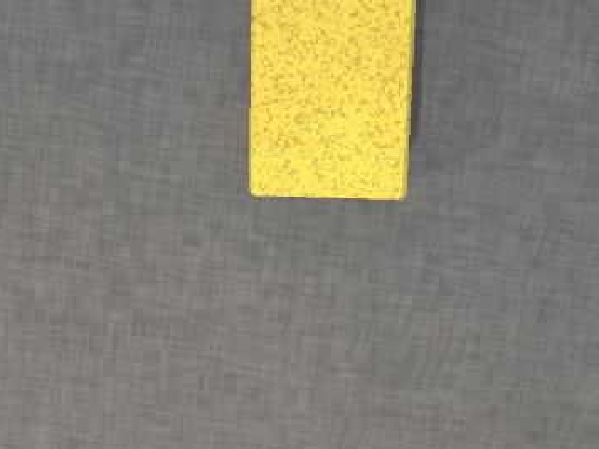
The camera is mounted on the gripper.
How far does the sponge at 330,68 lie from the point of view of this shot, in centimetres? 33.5 cm
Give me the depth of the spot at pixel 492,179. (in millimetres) 380 mm
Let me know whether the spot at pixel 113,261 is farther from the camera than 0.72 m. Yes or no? no
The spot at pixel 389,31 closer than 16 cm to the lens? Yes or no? no
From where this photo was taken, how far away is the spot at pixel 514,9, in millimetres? 369 mm
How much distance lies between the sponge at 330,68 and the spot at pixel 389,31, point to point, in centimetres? 2.8 cm
